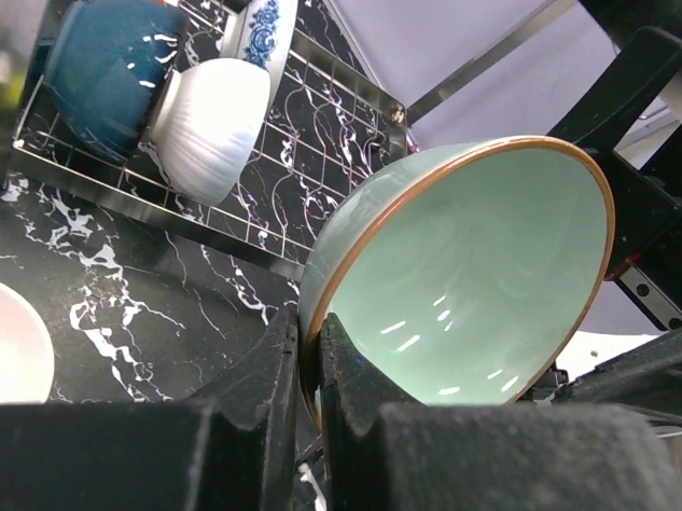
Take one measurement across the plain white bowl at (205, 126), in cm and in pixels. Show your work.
Real size ≈ 10.7 cm
Opposite edges: (177, 191), (233, 59)
Size in pixels = sqrt((233 - 177)^2 + (191 - 59)^2) = 143 px
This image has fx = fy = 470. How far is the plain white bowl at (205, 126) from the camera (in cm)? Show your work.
Depth = focal length * real size / size in pixels = 470 * 10.7 / 143 = 35.2 cm
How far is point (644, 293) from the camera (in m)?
0.214
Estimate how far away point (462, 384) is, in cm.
18.4
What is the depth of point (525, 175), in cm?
15.3
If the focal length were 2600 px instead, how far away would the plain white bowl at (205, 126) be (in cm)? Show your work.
Depth = focal length * real size / size in pixels = 2600 * 10.7 / 143 = 194.5 cm
